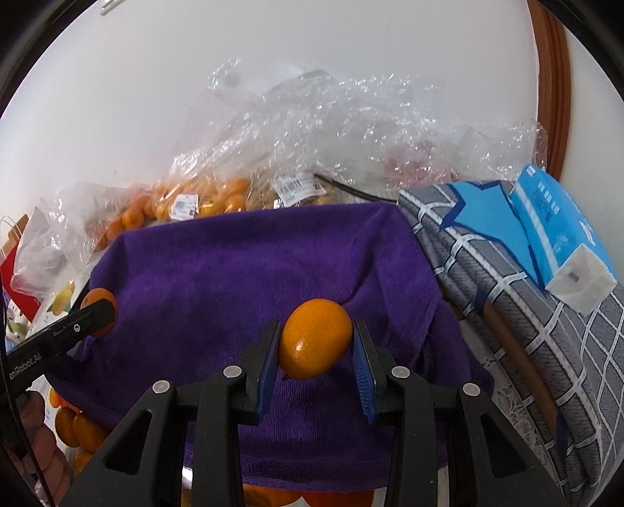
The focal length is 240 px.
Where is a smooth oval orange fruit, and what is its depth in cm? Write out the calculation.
Position in the image: (317, 333)
Endpoints: (289, 316), (335, 362)
Size in the image = √((335 − 289)² + (362 − 316)²) = 65 px
Real size ≈ 3.0 cm
Distance = focal length × real size ÷ size in the image = 240 × 3.0 ÷ 65 = 11.1 cm
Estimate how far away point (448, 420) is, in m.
0.060
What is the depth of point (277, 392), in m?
0.127
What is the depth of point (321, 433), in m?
0.108
